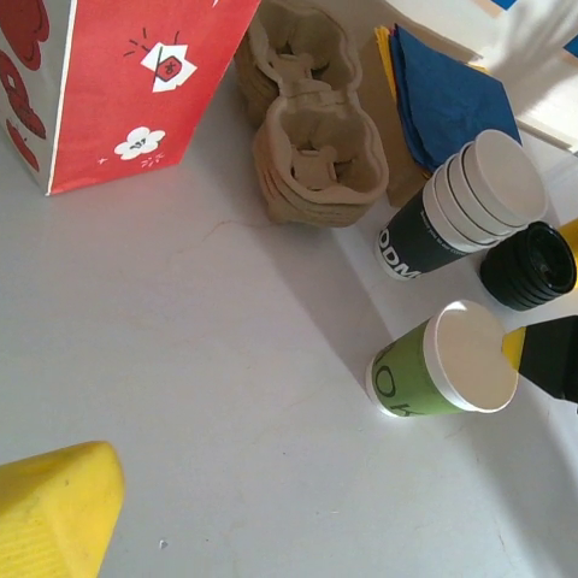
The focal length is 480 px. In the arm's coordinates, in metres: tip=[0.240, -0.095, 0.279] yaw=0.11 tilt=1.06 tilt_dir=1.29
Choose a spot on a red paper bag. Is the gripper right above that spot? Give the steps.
Red paper bag: at (121, 84)
Where the gripper would land: (118, 518)
Error right in the image ≈ -0.064 m
Error up in the image ≈ 0.220 m
Image right, in the arm's axes = (cos(yaw), sin(yaw)) = (cos(0.11), sin(0.11)) = (0.994, 0.110)
Image up, in the arm's axes = (-sin(yaw), cos(yaw)) = (-0.110, 0.994)
Move = error right · image right + error up · image up = -0.064 · (0.994, 0.110) + 0.220 · (-0.110, 0.994) = (-0.088, 0.212) m
Goal = tip + move = (0.240, -0.095) + (-0.088, 0.212) = (0.152, 0.117) m
Distance to move = √((-0.088)² + 0.212²) = 0.230 m
Lined up (within 0.02 m)? 0.230 ≥ 0.02, so no
